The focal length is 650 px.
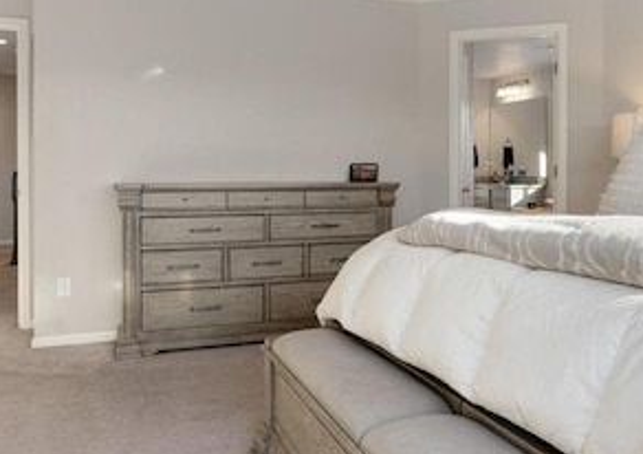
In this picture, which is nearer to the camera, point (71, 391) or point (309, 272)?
point (71, 391)

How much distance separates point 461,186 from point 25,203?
10.1 ft

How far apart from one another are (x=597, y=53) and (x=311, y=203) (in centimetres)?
217

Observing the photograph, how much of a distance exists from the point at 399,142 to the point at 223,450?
2.87 metres

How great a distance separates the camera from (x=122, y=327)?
388 cm

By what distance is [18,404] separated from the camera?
10.1 ft

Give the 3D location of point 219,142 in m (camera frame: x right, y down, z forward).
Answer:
(-0.67, -0.58, 4.38)

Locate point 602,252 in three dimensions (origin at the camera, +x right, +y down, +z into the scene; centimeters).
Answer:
(61, 5, 136)

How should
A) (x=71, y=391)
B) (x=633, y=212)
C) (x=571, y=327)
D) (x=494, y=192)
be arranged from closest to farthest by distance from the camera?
(x=571, y=327) < (x=633, y=212) < (x=71, y=391) < (x=494, y=192)

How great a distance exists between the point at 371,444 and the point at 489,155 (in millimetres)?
7901

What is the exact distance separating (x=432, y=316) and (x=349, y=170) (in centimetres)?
300

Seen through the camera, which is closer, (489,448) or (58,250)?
(489,448)

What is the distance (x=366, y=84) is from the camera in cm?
467

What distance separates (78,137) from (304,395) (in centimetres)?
277

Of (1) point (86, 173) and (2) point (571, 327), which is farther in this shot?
(1) point (86, 173)

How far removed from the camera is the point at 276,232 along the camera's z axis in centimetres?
406

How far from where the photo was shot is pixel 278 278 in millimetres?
4079

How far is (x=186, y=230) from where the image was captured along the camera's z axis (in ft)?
12.8

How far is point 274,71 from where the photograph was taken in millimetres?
4457

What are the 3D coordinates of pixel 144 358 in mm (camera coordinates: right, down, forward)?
(-985, 730, 3813)

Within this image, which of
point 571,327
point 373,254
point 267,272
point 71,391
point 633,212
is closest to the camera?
point 571,327

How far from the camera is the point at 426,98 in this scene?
15.7ft

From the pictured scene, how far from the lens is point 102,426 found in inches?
110
